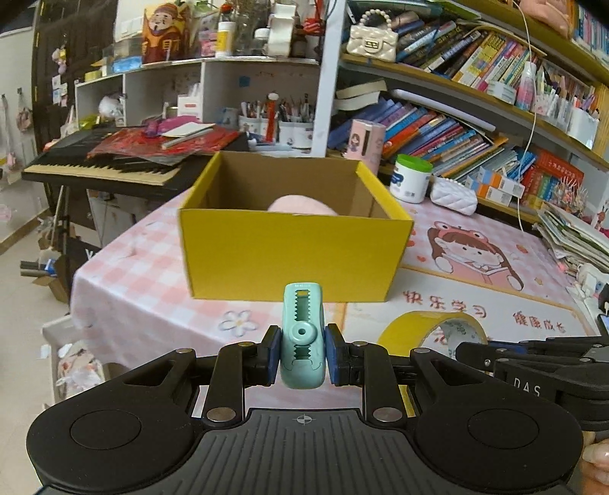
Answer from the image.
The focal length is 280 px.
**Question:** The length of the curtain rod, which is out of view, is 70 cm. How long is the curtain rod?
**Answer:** The curtain rod is 70 cm long.

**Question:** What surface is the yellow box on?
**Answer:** It is on a table covered with a pink and white patterned cloth.

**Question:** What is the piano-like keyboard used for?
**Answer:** Playing music.

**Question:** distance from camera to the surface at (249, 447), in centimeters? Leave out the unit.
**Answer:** 4.9

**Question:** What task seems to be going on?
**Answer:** The gripper is holding a mint green object in front of an open yellow box, perhaps to put it inside.

